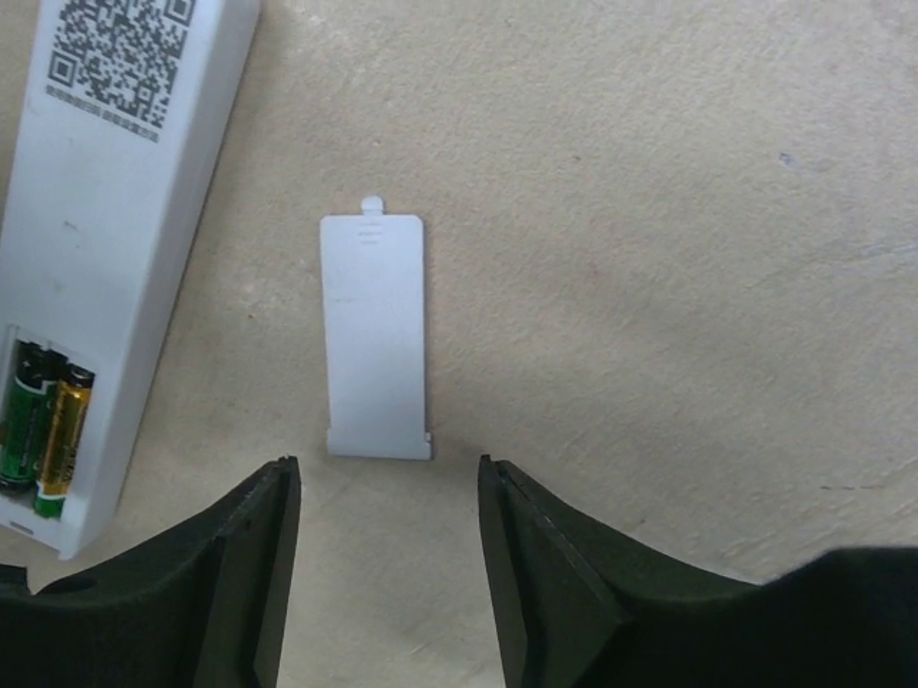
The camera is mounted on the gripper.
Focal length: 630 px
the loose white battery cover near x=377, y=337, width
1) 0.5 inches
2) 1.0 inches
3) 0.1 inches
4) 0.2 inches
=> 2)
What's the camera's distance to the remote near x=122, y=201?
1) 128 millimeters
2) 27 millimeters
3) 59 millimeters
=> 1)
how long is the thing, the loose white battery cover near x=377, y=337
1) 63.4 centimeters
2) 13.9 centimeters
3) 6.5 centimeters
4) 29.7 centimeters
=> 3)
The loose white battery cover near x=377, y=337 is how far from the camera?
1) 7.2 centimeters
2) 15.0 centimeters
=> 2)
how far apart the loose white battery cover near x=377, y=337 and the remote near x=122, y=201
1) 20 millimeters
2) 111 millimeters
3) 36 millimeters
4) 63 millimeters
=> 4)
